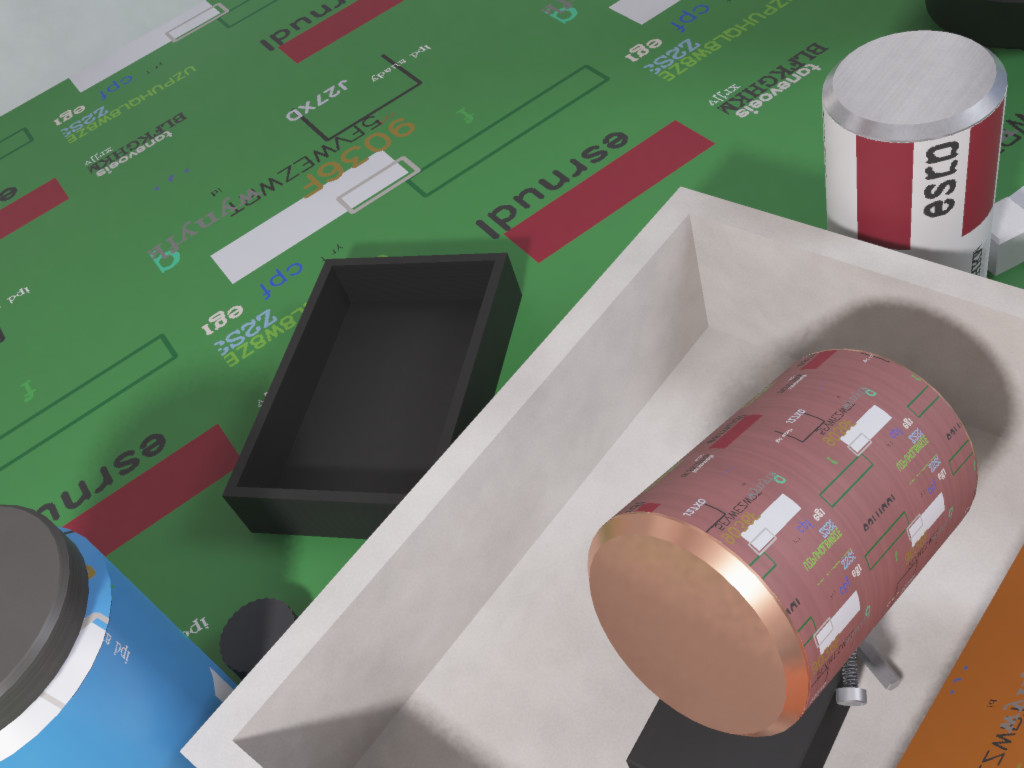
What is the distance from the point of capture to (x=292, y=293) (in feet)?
1.997

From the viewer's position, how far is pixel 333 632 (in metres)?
0.373

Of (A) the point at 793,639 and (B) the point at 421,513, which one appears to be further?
(B) the point at 421,513

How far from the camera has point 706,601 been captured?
28.3 cm

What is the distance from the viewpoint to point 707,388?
48.7 centimetres

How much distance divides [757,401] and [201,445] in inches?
12.56

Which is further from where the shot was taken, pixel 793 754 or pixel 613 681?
pixel 613 681

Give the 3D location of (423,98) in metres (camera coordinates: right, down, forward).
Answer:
(-0.058, -0.186, 0.702)

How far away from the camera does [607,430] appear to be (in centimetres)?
47.1

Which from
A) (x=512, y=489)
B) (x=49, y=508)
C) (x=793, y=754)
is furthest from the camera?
(x=49, y=508)

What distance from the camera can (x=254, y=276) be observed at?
2.058 ft

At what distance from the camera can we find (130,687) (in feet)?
1.117

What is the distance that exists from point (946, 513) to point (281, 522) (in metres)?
0.290

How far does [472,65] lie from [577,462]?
1.164 ft

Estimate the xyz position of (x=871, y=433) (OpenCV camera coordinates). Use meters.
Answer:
(0.104, 0.014, 0.312)

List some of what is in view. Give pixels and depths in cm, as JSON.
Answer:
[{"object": "can", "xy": [782, 540], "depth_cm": 28.0}]

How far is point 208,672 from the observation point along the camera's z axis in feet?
1.294

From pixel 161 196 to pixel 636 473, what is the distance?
405 mm
